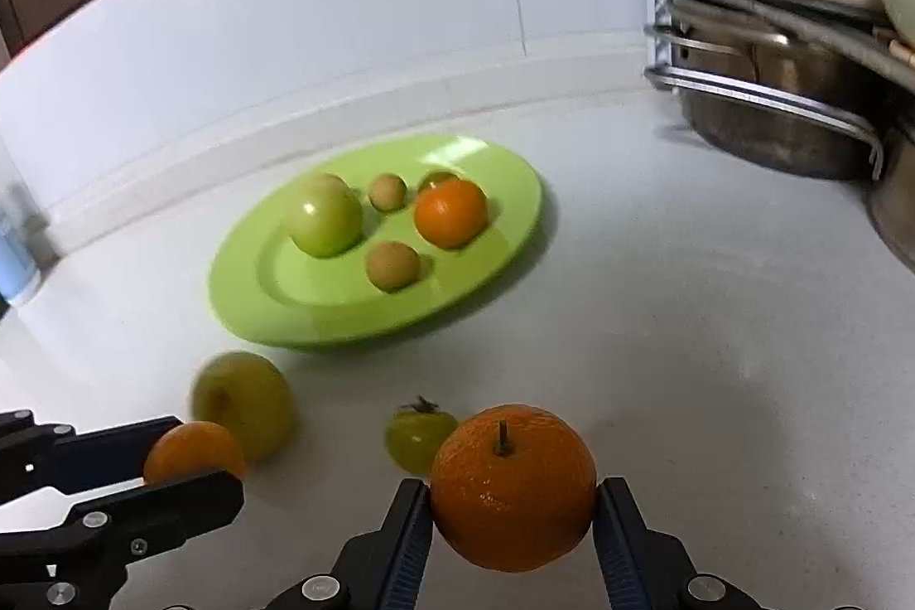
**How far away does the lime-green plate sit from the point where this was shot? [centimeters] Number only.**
28.0

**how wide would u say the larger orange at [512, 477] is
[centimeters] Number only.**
3.7

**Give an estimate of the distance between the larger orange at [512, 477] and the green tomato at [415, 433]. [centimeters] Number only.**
8.8

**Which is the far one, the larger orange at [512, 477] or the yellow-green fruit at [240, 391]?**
yellow-green fruit

